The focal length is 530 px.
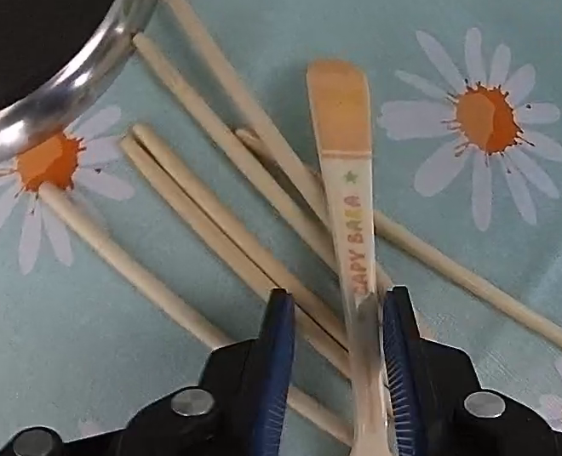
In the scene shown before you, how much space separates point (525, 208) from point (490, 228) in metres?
0.015

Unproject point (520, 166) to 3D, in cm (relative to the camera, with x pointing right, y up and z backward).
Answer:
(7.7, 1.9, -15.6)

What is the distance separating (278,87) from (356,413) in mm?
94

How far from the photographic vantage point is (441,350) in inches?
3.74

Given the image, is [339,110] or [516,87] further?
[516,87]

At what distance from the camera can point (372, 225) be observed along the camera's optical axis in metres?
0.131

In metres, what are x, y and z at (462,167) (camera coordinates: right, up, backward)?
(0.055, 0.018, -0.153)

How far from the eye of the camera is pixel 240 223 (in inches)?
5.51

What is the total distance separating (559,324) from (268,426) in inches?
4.31

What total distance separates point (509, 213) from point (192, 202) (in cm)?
9.5

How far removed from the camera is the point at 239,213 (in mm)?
141

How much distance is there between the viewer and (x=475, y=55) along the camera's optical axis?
0.161 metres

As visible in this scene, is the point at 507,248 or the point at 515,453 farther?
the point at 507,248

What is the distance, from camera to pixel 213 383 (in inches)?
3.59

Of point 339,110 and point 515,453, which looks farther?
point 339,110

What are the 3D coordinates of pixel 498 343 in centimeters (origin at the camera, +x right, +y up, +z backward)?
(6.3, -3.5, -14.4)

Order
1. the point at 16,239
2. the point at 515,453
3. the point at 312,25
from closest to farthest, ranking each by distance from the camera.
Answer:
the point at 515,453, the point at 16,239, the point at 312,25

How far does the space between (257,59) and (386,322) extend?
0.277ft

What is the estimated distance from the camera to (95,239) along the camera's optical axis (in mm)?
134

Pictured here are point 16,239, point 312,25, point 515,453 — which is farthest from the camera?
point 312,25

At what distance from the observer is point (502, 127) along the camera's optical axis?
15.7 centimetres

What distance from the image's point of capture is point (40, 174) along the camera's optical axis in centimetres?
13.5

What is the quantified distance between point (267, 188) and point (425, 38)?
7.4 centimetres
